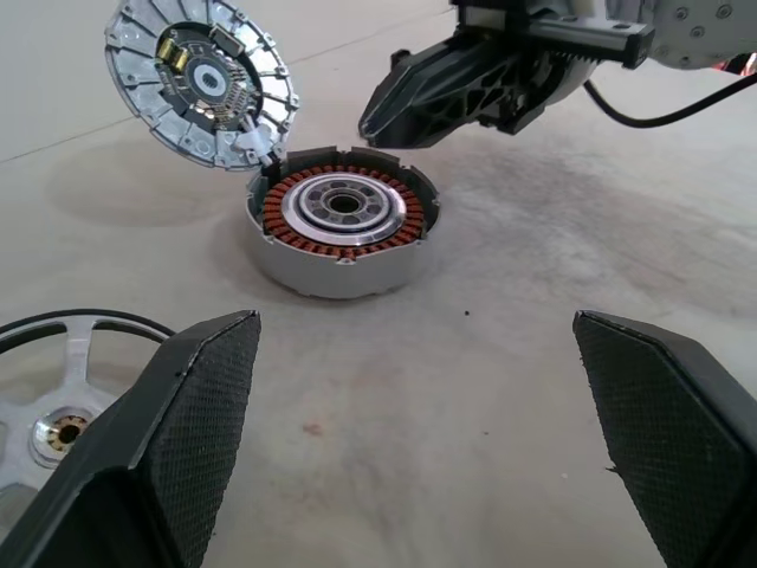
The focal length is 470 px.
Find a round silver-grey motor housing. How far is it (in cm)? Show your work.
Location: (343, 219)
Edges: (252, 223), (435, 223)
Apparent size = 435 - 252 = 183 px
Physical size ≈ 8.7 cm
Depth = focal length · physical size / apparent size = 470 · 8.7 / 183 = 22.3 cm
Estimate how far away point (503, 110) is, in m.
0.21
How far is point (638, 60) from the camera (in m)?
0.17
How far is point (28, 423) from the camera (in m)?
0.12
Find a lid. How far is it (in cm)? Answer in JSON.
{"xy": [195, 70], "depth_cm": 21.5}
